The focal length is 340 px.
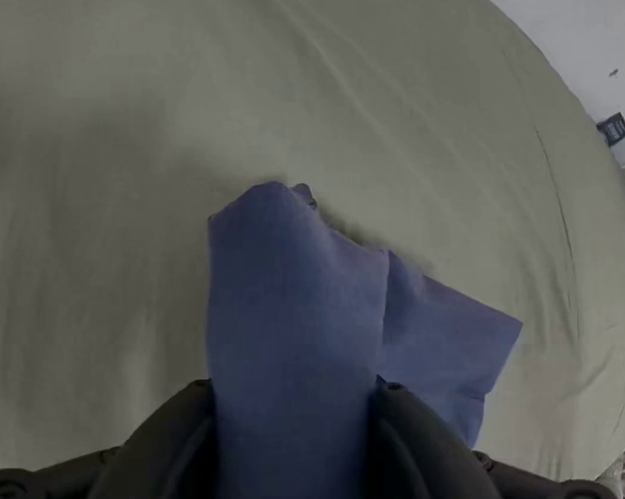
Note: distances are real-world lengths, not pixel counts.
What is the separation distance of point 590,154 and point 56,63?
104.7cm

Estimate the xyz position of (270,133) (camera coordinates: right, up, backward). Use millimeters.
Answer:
(-25, 70, -196)

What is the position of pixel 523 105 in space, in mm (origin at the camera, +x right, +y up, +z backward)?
(342, 226, -442)

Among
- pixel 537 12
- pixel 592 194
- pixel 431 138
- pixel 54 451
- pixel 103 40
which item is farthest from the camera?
pixel 537 12

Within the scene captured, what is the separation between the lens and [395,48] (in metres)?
0.290

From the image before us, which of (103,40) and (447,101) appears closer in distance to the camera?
(103,40)

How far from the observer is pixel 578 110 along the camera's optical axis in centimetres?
78.0

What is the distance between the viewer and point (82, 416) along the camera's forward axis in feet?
0.375

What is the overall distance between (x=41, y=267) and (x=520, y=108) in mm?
587

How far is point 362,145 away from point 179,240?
144 mm

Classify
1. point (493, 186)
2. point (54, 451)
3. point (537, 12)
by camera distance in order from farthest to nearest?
point (537, 12) > point (493, 186) > point (54, 451)

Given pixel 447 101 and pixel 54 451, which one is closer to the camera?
pixel 54 451

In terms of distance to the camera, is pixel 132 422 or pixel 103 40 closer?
pixel 132 422

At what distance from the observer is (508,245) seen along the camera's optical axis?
30.1 centimetres

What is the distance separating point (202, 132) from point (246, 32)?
9.7 cm

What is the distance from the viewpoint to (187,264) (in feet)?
0.509

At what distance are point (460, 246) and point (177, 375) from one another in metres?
0.226

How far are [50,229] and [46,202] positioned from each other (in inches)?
0.53

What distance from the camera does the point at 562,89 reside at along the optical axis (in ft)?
2.376

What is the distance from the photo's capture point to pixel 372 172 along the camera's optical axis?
0.229 m

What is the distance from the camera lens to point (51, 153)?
12.9 cm

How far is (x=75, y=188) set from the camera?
0.134m

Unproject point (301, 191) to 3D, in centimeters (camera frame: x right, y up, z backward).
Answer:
(-0.6, 3.4, -19.4)
